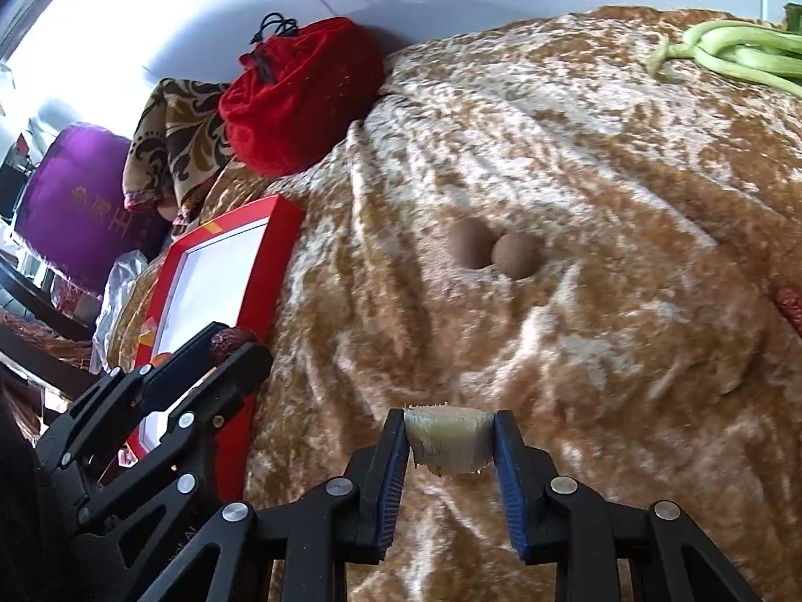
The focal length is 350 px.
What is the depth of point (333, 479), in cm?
7.7
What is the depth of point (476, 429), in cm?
10.7
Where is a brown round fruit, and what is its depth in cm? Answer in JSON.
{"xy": [472, 239], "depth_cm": 15.7}
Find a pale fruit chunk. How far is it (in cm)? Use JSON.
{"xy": [449, 440], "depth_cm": 10.7}
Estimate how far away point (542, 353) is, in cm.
14.7
